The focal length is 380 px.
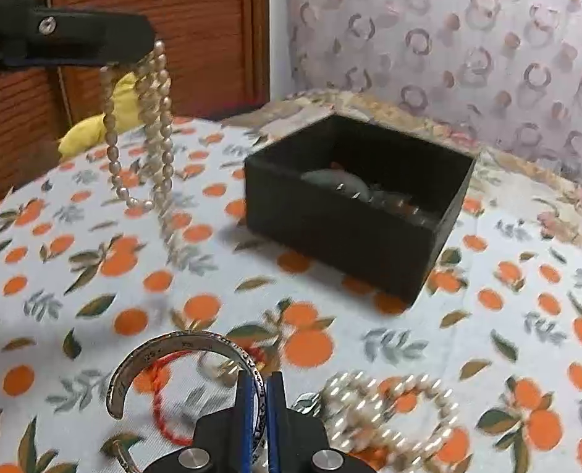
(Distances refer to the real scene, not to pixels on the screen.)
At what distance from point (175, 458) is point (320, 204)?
6.73 inches

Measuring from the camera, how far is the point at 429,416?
0.527 feet

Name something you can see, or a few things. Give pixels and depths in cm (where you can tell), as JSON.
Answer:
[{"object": "cloth", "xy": [539, 367], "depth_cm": 18.2}, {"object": "silver cuff bracelet", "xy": [169, 349]}, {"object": "necklace", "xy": [144, 144]}, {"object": "red cord", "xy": [165, 404]}]

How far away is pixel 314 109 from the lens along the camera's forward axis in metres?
1.249

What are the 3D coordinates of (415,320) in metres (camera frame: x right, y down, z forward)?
(0.073, 0.047, 0.211)

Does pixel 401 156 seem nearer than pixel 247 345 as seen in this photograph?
No

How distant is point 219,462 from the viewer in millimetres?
73

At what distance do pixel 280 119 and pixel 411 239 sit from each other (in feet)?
3.335

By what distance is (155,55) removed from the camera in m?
0.123

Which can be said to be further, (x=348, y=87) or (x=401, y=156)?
(x=348, y=87)

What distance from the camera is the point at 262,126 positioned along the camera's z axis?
1070 mm

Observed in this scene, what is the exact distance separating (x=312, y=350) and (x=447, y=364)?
0.246 feet

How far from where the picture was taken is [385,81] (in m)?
1.961

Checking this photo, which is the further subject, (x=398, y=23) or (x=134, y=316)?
(x=398, y=23)

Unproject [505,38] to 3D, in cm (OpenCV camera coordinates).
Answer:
(107.1, -101.7, 149.2)

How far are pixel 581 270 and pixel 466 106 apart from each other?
182.6 cm

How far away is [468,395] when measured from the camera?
170 millimetres

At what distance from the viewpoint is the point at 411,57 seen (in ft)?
5.943
